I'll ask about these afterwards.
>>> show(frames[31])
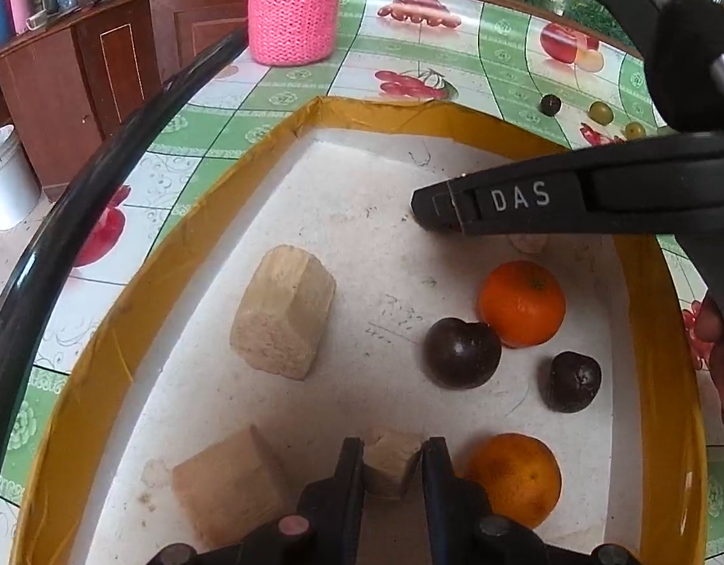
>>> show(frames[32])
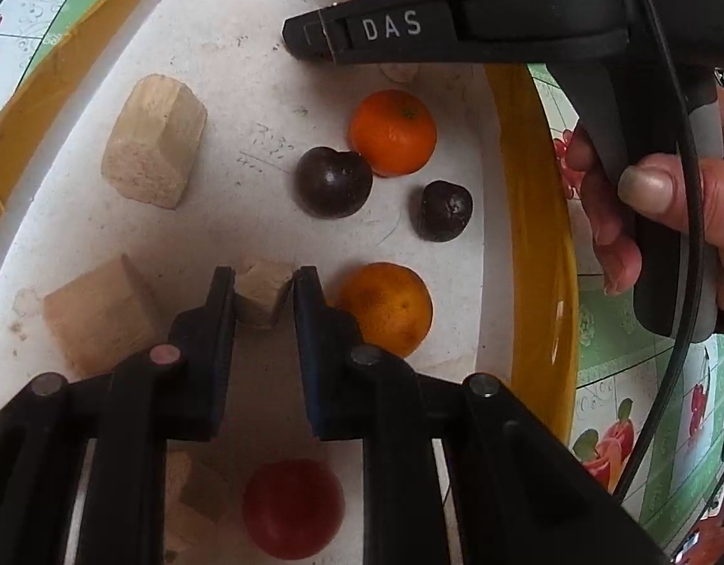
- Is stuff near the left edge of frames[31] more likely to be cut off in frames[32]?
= yes
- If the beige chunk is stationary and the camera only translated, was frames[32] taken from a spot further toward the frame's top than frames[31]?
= no
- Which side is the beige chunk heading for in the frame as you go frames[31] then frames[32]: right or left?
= left
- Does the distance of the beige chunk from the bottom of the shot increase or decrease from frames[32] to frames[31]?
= decrease
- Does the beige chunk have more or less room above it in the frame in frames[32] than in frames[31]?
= less
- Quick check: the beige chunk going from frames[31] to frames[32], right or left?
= left
